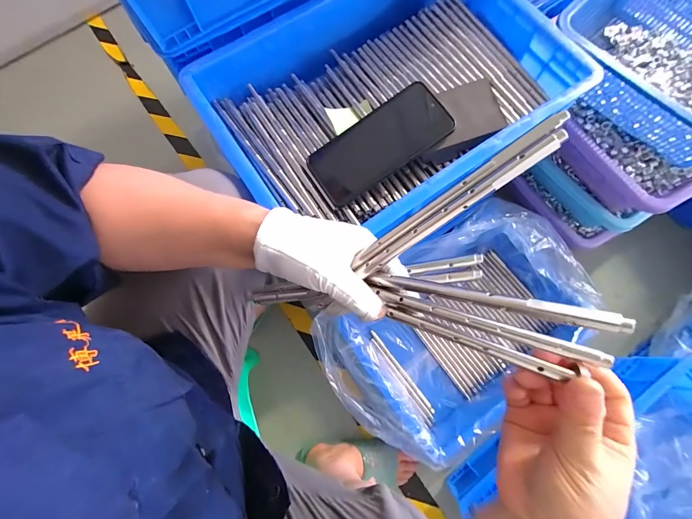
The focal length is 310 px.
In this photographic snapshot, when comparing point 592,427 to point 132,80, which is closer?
point 592,427

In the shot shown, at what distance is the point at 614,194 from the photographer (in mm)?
519

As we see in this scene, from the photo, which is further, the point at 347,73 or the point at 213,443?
the point at 347,73

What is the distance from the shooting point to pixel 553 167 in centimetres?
59.8

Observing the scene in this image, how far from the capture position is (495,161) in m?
0.192

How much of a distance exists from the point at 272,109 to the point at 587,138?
19.29 inches

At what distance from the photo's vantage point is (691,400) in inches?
19.87

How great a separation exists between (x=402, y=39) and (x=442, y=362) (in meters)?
0.588

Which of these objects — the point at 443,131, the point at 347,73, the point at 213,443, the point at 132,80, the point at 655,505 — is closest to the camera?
the point at 213,443

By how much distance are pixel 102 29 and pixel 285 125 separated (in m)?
1.062

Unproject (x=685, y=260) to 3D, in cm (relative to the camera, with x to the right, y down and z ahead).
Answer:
(78.8, 0.2, 73.1)

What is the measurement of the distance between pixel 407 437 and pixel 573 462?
0.437 m

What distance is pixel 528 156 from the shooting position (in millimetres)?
180

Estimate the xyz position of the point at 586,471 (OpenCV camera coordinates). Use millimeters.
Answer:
(131, 115, 171)

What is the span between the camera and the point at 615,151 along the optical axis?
492mm

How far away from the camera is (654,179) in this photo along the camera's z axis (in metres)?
0.488

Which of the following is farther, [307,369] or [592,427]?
[307,369]

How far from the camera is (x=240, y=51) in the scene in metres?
0.391

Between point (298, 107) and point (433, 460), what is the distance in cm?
60.3

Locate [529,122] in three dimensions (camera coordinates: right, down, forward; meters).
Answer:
(0.199, -0.149, 0.341)

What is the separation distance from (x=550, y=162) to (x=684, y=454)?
0.517 m

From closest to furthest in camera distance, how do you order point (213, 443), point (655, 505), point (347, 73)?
point (213, 443) → point (347, 73) → point (655, 505)

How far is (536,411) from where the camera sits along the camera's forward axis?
0.221 metres
